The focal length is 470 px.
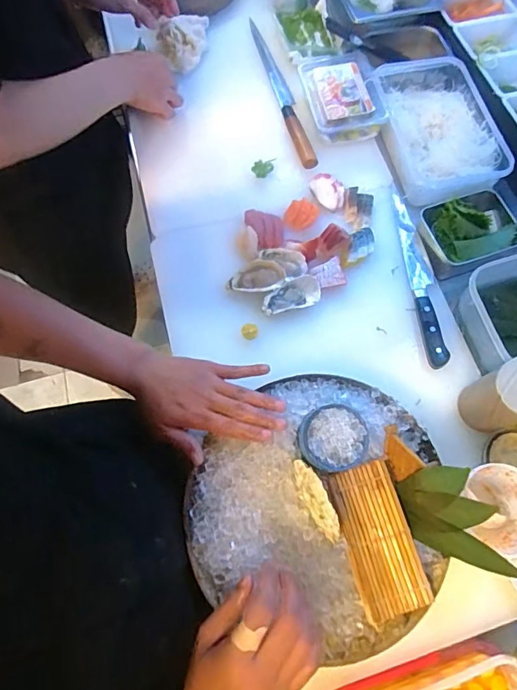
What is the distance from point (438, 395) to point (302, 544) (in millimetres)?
262

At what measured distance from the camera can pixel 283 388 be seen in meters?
0.552

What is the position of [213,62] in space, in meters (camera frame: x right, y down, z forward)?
(-0.085, -0.536, 0.850)

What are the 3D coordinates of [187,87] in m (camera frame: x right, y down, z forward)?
(-0.131, -0.476, 0.833)

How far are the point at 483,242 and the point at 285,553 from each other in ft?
1.701

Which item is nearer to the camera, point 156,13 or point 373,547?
point 373,547

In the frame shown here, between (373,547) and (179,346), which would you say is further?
(179,346)

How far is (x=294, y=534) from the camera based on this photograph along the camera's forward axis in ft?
1.616

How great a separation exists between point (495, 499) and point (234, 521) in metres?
0.309

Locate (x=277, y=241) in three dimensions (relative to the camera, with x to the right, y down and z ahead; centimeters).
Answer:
(2.9, -15.4, 68.0)

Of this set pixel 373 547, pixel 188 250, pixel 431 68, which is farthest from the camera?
pixel 431 68

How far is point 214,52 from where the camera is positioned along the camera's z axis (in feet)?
2.798

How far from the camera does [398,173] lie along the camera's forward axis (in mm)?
748

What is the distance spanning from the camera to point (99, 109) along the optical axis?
25.70 inches

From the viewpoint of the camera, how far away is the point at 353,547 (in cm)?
49.0

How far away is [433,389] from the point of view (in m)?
0.609

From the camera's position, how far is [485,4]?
0.833 m

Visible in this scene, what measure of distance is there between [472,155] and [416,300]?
28.1cm

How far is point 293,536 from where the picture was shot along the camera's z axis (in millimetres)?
492

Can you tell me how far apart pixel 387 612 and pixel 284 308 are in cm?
36.8

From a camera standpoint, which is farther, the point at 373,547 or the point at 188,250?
the point at 188,250

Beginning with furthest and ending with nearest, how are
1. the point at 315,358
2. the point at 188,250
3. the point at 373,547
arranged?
the point at 188,250
the point at 315,358
the point at 373,547

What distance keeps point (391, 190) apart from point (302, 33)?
383 millimetres
